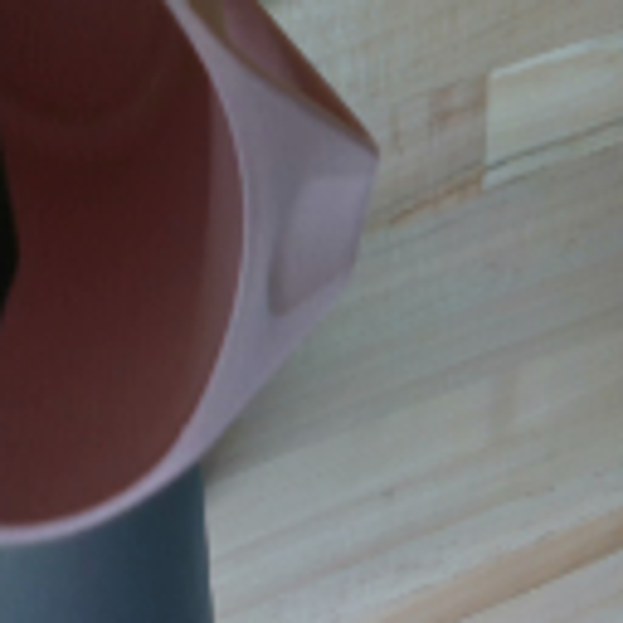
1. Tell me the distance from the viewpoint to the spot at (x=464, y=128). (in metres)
It's roughly 0.207m from the lens.
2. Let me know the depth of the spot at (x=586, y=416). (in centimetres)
The camera is 29.2cm from the spot at (x=586, y=416).
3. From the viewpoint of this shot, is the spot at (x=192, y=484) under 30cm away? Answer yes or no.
Yes.
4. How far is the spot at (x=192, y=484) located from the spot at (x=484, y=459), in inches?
About 5.7in, straight-line.
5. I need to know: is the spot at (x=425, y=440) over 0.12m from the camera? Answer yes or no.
Yes.
